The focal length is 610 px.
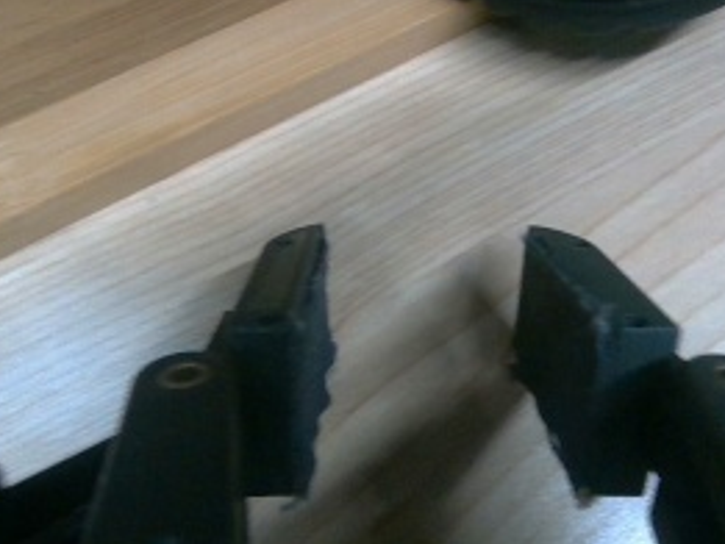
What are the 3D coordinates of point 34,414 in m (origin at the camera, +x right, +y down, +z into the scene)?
(-0.058, 0.025, 0.107)

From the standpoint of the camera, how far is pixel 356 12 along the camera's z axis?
12.5 cm

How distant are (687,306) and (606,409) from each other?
0.05 m

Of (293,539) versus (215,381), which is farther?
(293,539)

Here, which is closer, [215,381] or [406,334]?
[215,381]

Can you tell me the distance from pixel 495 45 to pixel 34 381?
11.7 centimetres

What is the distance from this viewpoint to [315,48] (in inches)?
4.80

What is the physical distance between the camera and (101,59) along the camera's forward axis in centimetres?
12.8

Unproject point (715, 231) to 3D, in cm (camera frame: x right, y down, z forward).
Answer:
(7.0, -0.8, 11.8)

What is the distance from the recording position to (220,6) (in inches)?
5.22

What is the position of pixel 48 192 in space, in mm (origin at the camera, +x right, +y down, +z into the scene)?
(-58, -15, 111)

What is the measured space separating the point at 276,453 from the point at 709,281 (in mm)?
89

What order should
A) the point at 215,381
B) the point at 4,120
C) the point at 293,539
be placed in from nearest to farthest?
the point at 215,381 → the point at 293,539 → the point at 4,120

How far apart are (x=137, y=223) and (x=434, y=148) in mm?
62

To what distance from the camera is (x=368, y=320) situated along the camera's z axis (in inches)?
4.41

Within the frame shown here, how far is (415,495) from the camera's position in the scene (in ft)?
0.33

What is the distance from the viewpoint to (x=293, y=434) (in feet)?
0.24

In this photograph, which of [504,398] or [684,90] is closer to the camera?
[504,398]

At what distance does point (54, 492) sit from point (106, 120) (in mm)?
76

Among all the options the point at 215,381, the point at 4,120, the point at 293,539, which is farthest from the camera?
the point at 4,120

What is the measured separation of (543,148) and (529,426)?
0.06 metres

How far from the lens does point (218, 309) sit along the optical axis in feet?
0.37

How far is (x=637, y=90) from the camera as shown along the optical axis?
5.12 inches
